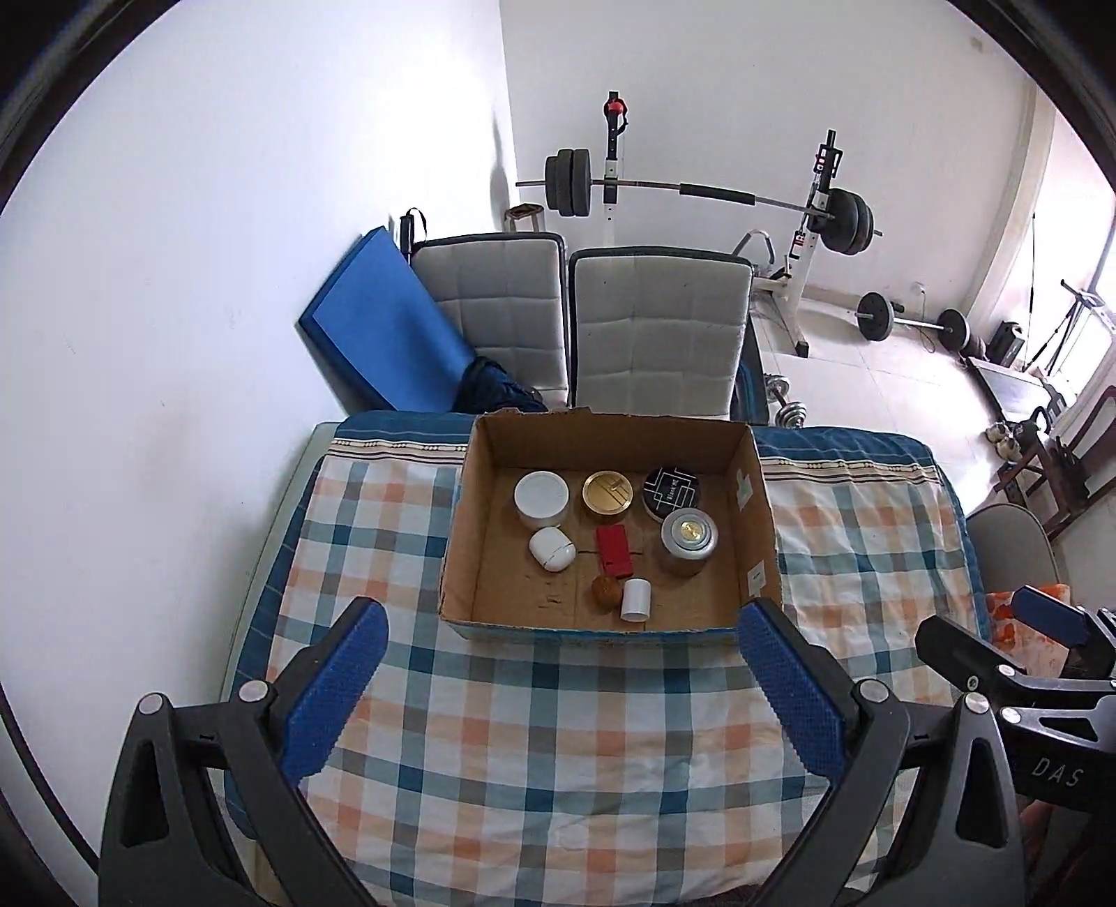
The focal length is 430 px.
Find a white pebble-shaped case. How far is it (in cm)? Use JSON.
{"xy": [552, 548], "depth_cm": 48.2}
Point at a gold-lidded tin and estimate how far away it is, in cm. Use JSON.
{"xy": [609, 494], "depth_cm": 51.7}
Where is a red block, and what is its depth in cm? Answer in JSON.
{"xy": [614, 548], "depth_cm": 49.7}
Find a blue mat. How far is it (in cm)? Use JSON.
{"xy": [384, 335], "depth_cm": 75.3}
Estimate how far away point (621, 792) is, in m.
0.344
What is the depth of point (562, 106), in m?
1.427
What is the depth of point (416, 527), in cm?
52.7
